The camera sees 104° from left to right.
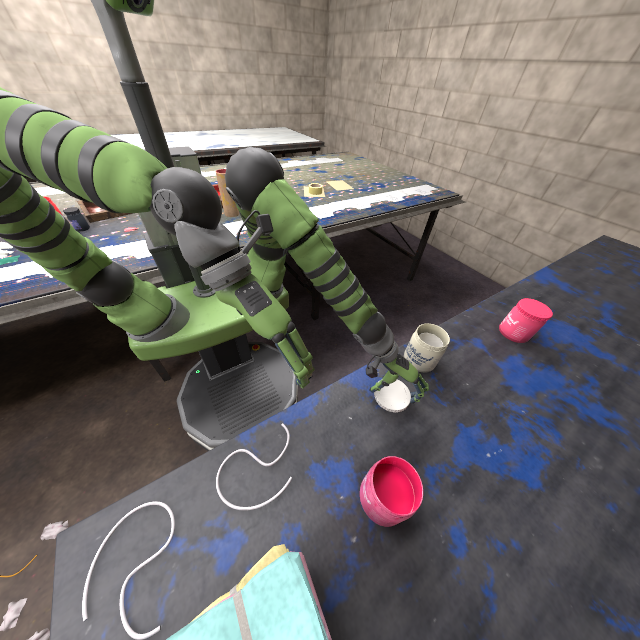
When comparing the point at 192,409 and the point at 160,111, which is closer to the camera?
the point at 192,409

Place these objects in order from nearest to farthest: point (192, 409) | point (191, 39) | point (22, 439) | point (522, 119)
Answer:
point (192, 409) → point (22, 439) → point (522, 119) → point (191, 39)

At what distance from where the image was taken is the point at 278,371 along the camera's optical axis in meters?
1.44

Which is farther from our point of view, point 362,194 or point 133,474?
point 362,194

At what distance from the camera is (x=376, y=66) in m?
2.91

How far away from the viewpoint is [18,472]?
125.3 centimetres

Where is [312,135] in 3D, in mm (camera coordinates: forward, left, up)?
(4006, 120, 2949)

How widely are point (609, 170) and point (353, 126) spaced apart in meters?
2.88

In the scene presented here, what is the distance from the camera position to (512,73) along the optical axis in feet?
6.48

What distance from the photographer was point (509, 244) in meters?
2.40

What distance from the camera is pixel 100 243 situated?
1206mm

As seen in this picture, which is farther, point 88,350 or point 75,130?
point 88,350

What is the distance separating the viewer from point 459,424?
2.276 feet

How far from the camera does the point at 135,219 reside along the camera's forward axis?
55.04 inches

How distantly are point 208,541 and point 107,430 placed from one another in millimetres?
1346

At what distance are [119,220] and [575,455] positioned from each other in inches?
83.20

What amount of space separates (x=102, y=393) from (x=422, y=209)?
8.002 feet

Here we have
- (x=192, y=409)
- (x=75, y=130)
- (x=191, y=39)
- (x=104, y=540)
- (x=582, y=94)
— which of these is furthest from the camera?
(x=191, y=39)

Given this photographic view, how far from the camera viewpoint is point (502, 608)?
456mm

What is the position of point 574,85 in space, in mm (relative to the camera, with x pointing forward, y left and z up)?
(1735, -1762, 1623)

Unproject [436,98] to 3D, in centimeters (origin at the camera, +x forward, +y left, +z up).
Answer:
(249.5, -115.9, 220.4)

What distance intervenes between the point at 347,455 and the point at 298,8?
4749 mm

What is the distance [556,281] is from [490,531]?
122.0 cm
